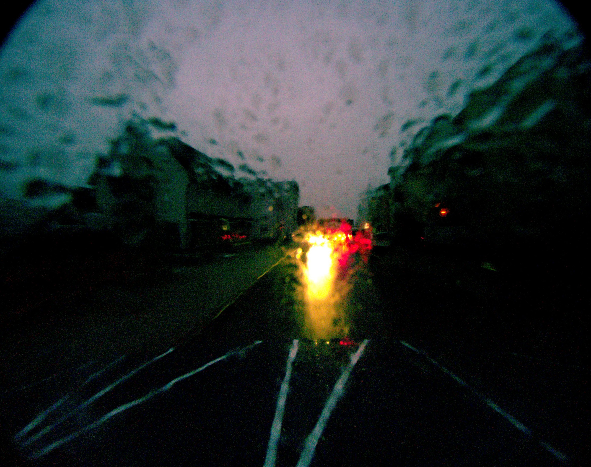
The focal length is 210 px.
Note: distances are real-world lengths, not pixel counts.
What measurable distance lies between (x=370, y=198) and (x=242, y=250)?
14939 millimetres

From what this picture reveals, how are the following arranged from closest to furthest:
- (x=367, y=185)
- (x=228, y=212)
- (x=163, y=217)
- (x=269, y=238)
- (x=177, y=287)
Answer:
1. (x=177, y=287)
2. (x=163, y=217)
3. (x=367, y=185)
4. (x=228, y=212)
5. (x=269, y=238)

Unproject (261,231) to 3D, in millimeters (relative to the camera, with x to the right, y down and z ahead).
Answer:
(-6575, -876, 38788)

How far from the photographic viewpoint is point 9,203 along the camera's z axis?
8471mm

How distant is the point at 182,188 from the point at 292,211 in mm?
25074

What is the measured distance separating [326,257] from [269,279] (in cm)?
810

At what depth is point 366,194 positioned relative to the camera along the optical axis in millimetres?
23226

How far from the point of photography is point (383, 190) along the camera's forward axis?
31.8m

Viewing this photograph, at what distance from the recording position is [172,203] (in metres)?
19.7

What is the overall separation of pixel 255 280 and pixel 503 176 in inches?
628

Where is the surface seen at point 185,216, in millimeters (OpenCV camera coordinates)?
(-10398, -1856, 19449)

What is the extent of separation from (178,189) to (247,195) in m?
10.7

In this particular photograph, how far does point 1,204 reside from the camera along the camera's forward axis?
8.27 meters

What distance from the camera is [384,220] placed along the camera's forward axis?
30103 millimetres

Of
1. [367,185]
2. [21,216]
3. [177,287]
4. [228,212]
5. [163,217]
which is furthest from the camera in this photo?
[228,212]

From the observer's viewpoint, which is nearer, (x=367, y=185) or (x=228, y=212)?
(x=367, y=185)

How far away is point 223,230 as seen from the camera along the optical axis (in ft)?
81.7

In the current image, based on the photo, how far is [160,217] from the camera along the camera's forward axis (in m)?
20.0

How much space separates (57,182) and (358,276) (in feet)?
226

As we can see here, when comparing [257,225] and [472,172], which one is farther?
[257,225]

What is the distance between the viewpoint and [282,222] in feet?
128

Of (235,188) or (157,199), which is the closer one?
(157,199)

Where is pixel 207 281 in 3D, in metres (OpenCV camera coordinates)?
(-3.22, 1.64, 7.54)
